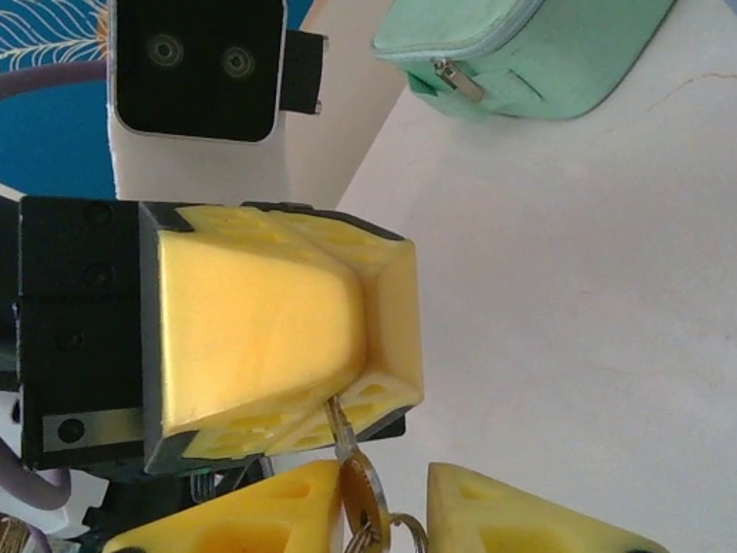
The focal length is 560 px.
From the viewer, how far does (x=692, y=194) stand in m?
0.271

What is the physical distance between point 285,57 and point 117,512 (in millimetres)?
377

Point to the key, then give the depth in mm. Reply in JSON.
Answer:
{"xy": [357, 498], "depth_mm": 83}

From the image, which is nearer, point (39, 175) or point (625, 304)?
point (625, 304)

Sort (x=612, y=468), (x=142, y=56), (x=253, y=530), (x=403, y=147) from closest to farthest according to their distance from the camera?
(x=253, y=530)
(x=142, y=56)
(x=612, y=468)
(x=403, y=147)

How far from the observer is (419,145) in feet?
1.861

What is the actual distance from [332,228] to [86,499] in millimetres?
384

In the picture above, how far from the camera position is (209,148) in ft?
0.508

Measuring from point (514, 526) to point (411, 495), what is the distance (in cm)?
29.7

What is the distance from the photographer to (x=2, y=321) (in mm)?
194

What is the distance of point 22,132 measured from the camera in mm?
614

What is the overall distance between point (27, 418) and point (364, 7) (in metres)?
0.665

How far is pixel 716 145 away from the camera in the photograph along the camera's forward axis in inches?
10.67

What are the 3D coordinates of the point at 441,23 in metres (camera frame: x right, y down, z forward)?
(0.052, -0.178, 0.395)

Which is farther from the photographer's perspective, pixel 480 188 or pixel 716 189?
pixel 480 188

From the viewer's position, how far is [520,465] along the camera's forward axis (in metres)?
0.288

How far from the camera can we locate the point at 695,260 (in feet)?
0.832

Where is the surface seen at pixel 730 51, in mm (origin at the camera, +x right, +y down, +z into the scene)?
(189, -117, 289)
